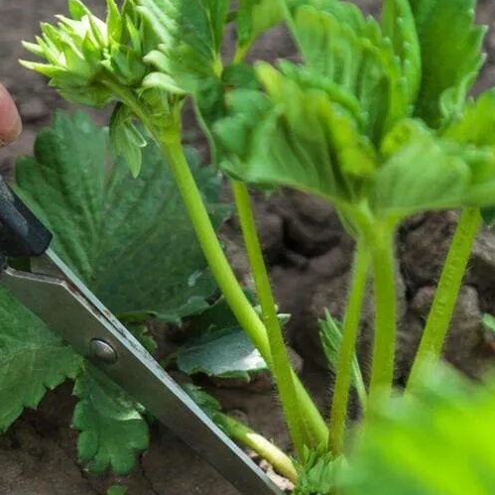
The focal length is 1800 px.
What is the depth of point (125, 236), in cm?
42.3
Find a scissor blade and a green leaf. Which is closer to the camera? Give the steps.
Scissor blade: pixel (165, 401), depth ≈ 37.0 cm
Green leaf: pixel (119, 220), depth ≈ 42.5 cm
Compare the depths: 37.0 < 42.5
Answer: scissor blade
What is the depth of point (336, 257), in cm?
44.9
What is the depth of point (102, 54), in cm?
34.2
